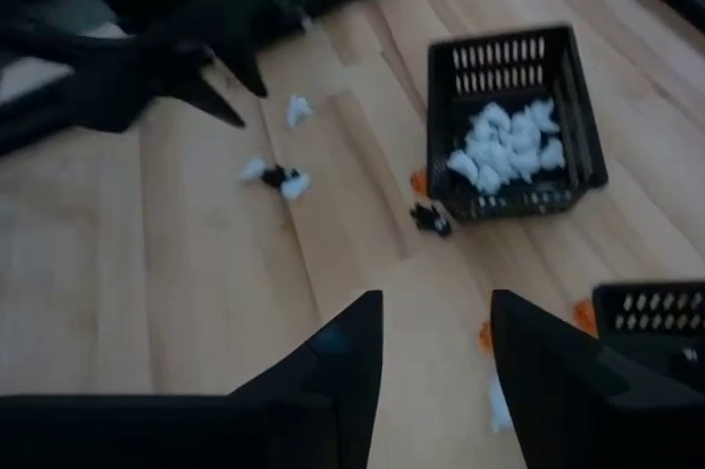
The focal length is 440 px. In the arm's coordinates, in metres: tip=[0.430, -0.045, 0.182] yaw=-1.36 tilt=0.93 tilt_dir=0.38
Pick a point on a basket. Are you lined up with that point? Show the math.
Basket: at (515, 68)
Spot straight below the gripper: (477, 417)
Error right in the picture: about 0.060 m
Error up in the picture: about 0.266 m
Picture right, in the arm's axes = (cos(yaw), sin(yaw)) = (cos(-1.36), sin(-1.36)) = (0.209, -0.978)
Picture up, in the arm's axes = (-sin(yaw), cos(yaw)) = (0.978, 0.209)
Move = error right * picture right + error up * picture up = 0.060 * (0.209, -0.978) + 0.266 * (0.978, 0.209) = (0.273, -0.003) m
Goal = tip + move = (0.430, -0.045) + (0.273, -0.003) = (0.703, -0.048) m
Length of the move = sqrt(0.273^2 + (-0.003)^2) = 0.273 m
Lined up (within 0.02 m)? 0.273 >= 0.02, so no
